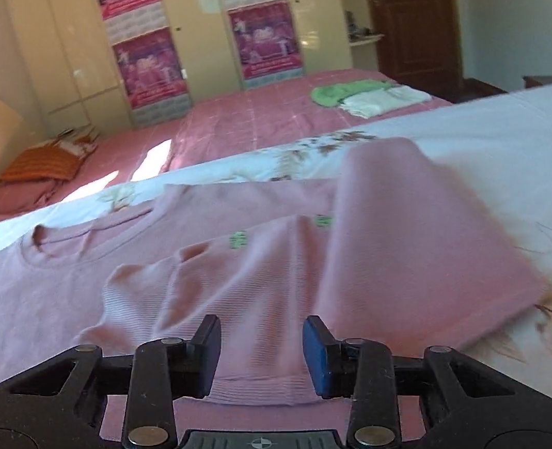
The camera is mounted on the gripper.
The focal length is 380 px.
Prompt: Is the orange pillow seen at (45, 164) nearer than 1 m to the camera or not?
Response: no

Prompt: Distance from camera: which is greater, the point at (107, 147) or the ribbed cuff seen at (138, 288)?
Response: point at (107, 147)

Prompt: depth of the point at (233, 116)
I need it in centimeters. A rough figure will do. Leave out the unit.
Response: 149

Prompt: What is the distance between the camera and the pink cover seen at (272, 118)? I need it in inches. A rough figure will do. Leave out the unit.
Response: 53

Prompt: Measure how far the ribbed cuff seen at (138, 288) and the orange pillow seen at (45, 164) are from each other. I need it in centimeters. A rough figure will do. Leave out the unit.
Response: 157

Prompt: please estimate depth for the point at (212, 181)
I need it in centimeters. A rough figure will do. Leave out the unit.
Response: 37

